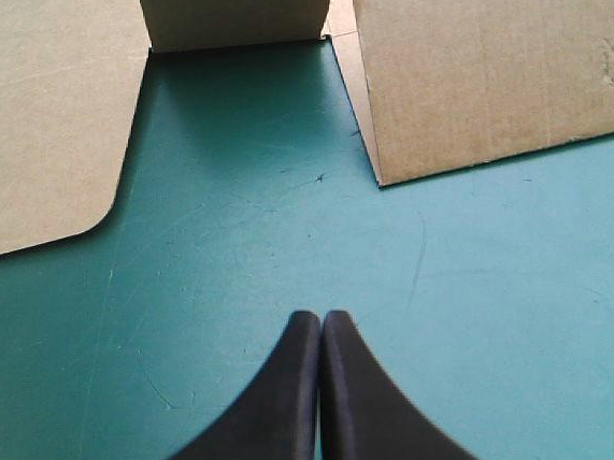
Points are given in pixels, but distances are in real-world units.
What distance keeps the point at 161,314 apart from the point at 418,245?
121 millimetres

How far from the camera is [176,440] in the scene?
0.716 feet

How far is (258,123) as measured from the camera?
0.28 metres

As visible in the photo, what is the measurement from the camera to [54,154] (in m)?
0.27

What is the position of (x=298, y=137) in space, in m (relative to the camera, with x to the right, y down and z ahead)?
(-0.004, -0.049, 0.276)

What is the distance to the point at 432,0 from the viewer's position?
0.784 ft

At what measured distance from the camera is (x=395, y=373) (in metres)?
0.23

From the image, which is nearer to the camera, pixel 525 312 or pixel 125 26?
pixel 525 312

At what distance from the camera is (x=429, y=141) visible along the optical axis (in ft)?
0.85

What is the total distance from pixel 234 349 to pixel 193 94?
14.2cm

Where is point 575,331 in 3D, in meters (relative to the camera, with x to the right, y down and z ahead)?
(0.115, 0.043, 0.230)

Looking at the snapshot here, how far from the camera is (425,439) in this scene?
73 millimetres

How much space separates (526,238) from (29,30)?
29.5 centimetres

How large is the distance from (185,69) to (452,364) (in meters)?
0.21

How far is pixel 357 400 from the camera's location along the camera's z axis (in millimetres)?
83

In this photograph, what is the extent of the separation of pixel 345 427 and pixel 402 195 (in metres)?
0.19

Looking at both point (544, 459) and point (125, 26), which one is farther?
point (125, 26)

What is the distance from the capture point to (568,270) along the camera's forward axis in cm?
24.1

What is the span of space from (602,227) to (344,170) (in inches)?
4.88

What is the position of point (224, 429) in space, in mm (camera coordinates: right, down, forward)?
(-11, 27, 75)
